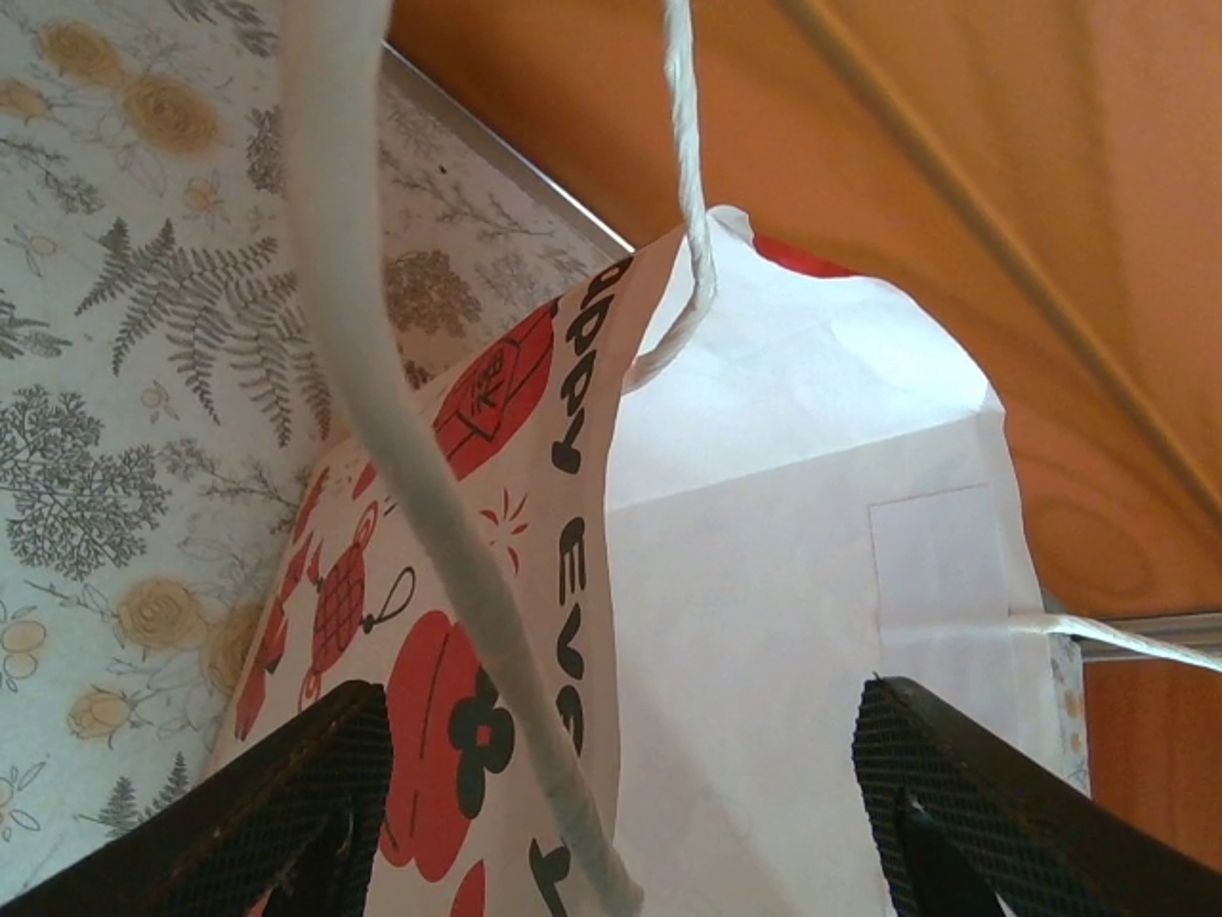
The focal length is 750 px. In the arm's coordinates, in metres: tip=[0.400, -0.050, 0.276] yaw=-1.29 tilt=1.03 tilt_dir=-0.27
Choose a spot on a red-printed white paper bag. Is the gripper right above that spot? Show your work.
Red-printed white paper bag: at (520, 415)
Where the gripper would land: (175, 727)
Offset right in the image ~ 0.020 m
Offset up in the image ~ 0.068 m
Image right, in the arm's axes = (cos(yaw), sin(yaw)) = (cos(-1.29), sin(-1.29)) = (0.277, -0.961)
Image up, in the arm's axes = (-sin(yaw), cos(yaw)) = (0.961, 0.277)
Move = offset right * image right + offset up * image up = 0.020 * (0.277, -0.961) + 0.068 * (0.961, 0.277) = (0.071, 0.000) m
Goal = tip + move = (0.400, -0.050) + (0.071, 0.000) = (0.471, -0.050) m
Distance to move = sqrt(0.071**2 + 0.000**2) = 0.071 m
Lined up (within 0.02 m)? 0.071 >= 0.02, so no
